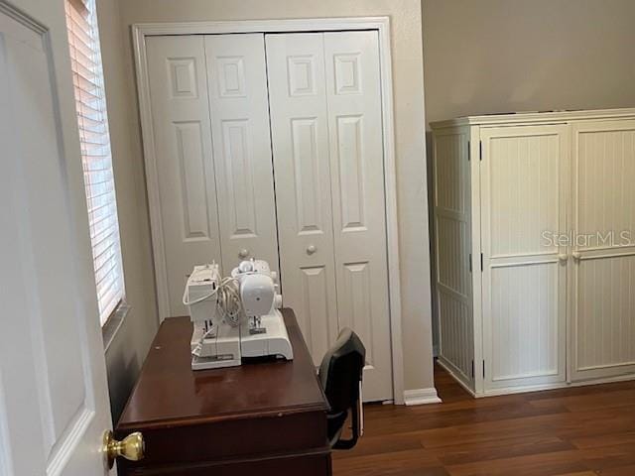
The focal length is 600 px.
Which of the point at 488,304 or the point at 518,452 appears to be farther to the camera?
the point at 488,304

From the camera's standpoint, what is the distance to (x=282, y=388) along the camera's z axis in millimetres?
1601

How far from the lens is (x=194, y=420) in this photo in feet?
4.79

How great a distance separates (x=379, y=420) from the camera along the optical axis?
3186 millimetres

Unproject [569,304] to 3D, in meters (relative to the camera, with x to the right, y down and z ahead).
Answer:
(1.44, 0.38, 3.44)

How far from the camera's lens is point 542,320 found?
344 cm

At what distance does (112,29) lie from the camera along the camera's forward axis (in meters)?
2.59

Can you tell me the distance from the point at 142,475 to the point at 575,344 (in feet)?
9.17

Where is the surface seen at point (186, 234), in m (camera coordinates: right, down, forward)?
(-0.68, -0.02, 3.11)

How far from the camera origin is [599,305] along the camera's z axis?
348 centimetres

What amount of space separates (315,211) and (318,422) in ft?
5.91

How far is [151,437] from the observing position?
1445 millimetres

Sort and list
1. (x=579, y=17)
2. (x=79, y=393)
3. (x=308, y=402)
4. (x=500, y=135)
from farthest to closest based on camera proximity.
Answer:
(x=579, y=17), (x=500, y=135), (x=308, y=402), (x=79, y=393)

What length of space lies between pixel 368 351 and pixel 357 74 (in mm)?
1503

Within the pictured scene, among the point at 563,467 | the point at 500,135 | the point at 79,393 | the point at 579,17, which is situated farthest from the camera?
the point at 579,17

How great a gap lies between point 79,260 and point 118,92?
1.80 meters

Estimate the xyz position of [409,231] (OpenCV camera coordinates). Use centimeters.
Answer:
(50, -4, 328)

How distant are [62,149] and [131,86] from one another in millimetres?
2166

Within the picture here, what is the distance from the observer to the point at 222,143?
10.1ft

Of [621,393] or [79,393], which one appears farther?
[621,393]

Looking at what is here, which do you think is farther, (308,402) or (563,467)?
(563,467)

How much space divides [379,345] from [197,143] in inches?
57.9

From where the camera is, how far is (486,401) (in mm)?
3359
